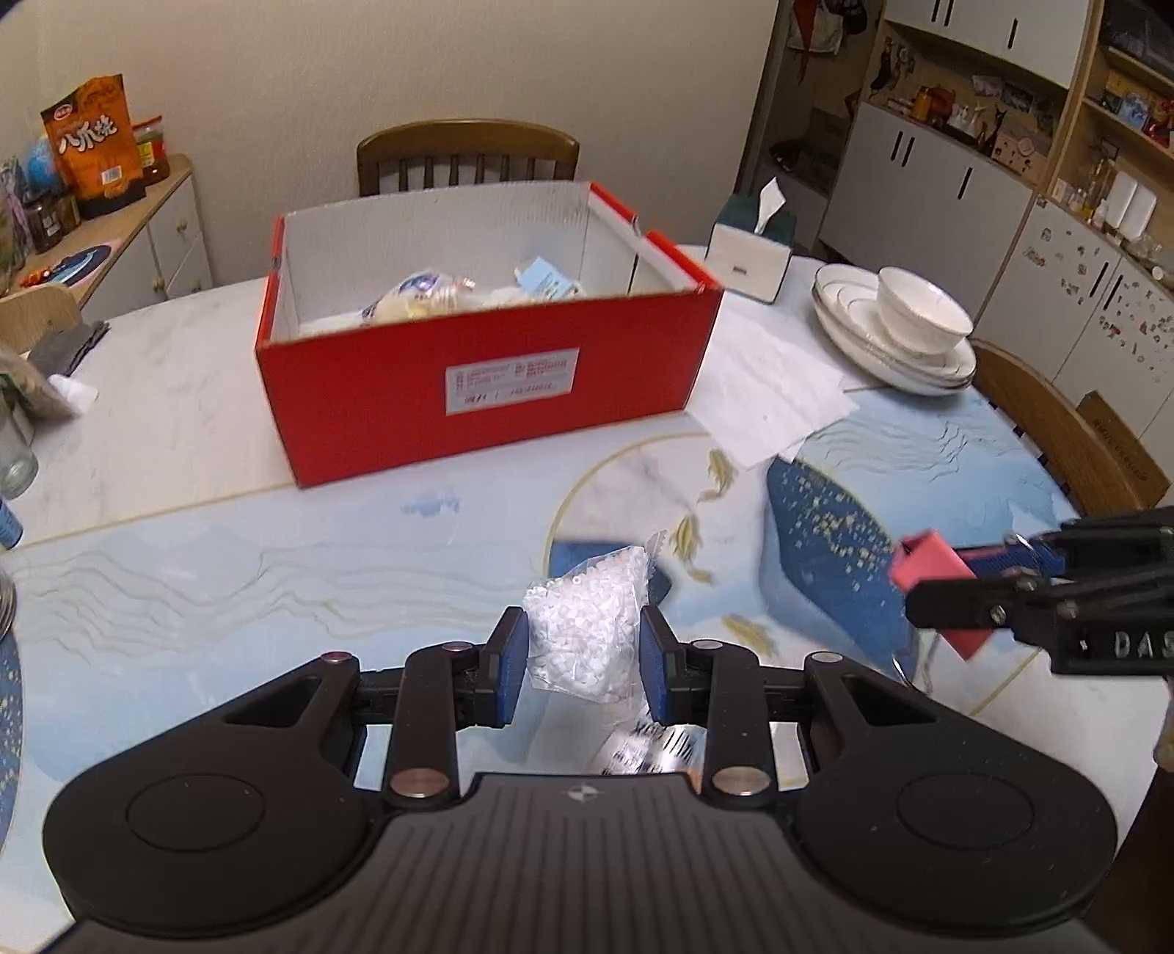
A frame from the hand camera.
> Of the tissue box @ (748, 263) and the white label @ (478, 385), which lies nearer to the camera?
white label
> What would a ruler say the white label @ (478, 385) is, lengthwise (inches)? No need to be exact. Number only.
3
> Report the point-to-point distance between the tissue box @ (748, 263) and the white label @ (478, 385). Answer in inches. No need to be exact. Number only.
14
